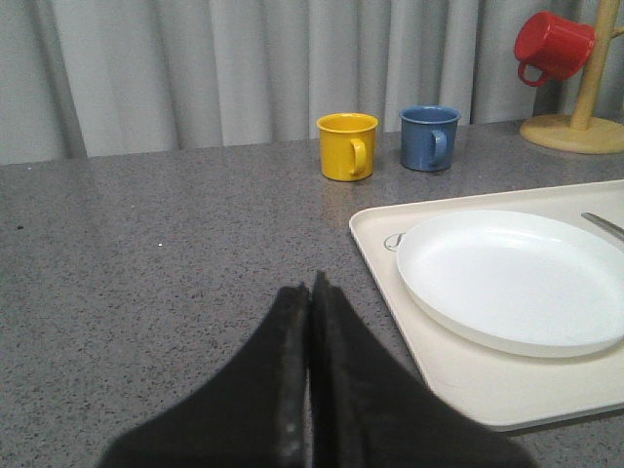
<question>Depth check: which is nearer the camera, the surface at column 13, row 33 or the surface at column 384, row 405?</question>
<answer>surface at column 384, row 405</answer>
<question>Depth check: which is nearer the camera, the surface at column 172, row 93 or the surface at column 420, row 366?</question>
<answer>surface at column 420, row 366</answer>
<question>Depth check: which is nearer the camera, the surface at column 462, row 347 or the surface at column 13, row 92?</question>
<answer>surface at column 462, row 347</answer>
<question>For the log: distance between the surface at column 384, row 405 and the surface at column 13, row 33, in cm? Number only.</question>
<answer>73.7</answer>
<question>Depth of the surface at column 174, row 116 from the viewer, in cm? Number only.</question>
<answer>72.1</answer>
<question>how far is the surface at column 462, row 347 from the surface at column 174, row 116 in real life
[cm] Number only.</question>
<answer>55.1</answer>
